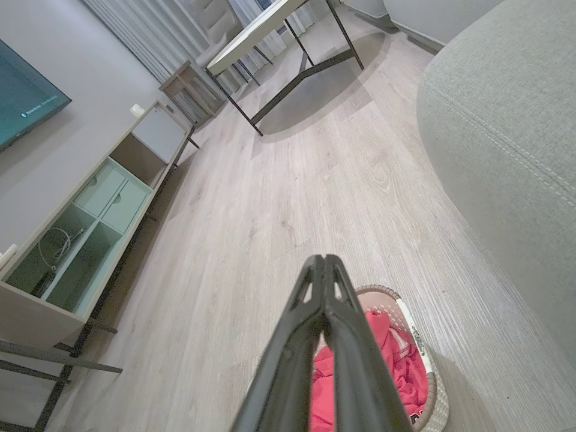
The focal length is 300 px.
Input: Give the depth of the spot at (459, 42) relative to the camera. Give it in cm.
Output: It's roughly 38.8 centimeters from the lens.
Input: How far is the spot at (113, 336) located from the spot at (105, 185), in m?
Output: Looks like 0.847 meters.
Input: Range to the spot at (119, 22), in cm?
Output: It's about 345.9 centimeters away.
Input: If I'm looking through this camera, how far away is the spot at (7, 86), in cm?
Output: 212.6 centimeters, roughly.
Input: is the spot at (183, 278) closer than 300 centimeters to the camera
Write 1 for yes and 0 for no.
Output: 1
